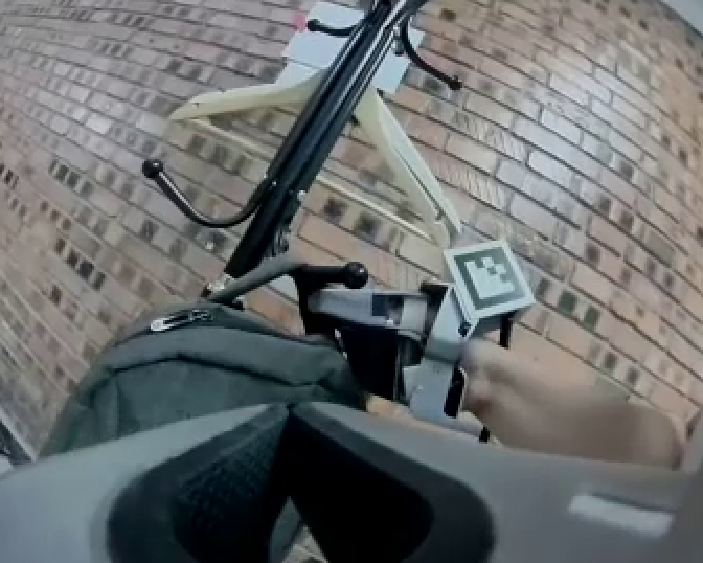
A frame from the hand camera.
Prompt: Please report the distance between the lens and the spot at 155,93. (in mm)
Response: About 655 millimetres.

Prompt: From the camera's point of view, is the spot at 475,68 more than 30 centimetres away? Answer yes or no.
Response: Yes.

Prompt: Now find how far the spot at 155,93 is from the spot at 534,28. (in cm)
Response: About 103.9 centimetres.

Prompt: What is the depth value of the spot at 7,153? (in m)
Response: About 0.648 metres.

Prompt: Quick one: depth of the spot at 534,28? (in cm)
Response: About 66.0 centimetres.

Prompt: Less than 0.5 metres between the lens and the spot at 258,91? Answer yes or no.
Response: Yes.

